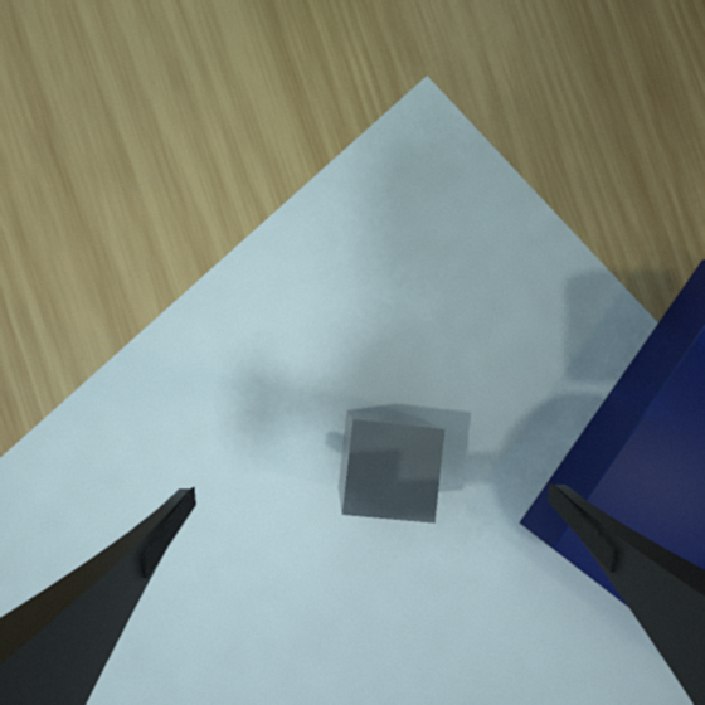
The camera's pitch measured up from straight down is 5°.
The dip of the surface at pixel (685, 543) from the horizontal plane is 0°.
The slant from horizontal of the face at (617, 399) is 90°.
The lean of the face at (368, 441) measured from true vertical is 90°.
